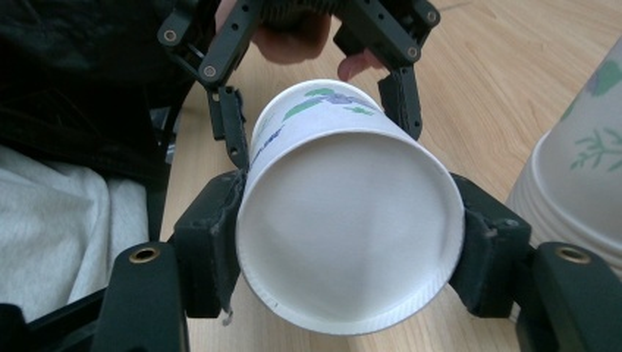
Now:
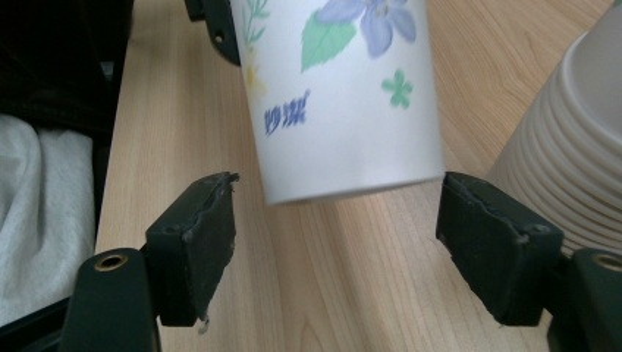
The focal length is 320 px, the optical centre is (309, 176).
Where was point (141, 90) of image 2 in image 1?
[192, 146]
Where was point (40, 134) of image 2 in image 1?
[109, 183]
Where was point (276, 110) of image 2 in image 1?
moved
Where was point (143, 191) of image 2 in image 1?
hidden
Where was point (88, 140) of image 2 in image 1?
[143, 188]
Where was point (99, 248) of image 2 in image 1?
hidden
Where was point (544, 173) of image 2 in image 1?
hidden
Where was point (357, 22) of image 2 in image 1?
moved
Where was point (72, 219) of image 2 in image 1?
hidden
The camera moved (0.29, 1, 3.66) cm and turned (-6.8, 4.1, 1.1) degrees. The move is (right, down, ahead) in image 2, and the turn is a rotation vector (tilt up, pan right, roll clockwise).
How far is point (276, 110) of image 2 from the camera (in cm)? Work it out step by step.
Match in image 1: it moved, so can't triangulate
Estimated depth ≈ 9.3 cm
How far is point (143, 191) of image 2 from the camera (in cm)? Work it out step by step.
Match in image 1: hidden, so can't triangulate
Estimated depth ≈ 22.6 cm
